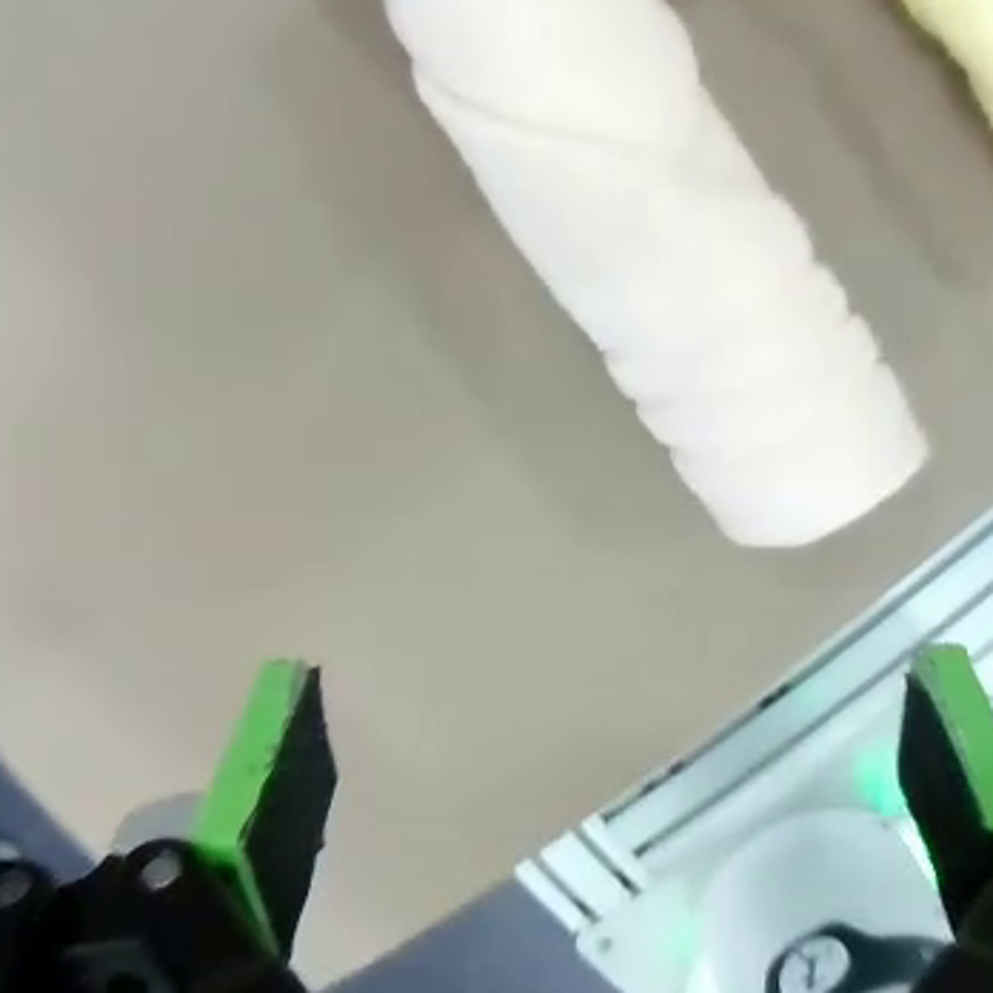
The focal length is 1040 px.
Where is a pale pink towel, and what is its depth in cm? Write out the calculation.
Location: (649, 206)
Endpoints: (548, 289), (753, 159)
Size in pixels = √((753 − 548)² + (289 − 159)²) = 243 px
Actual size ≈ 7.2 cm
Distance = focal length × actual size / size in pixels = 1040 × 7.2 / 243 = 30.8 cm
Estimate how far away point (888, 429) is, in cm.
31.2
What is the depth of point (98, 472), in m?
0.35
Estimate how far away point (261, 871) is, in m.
0.10
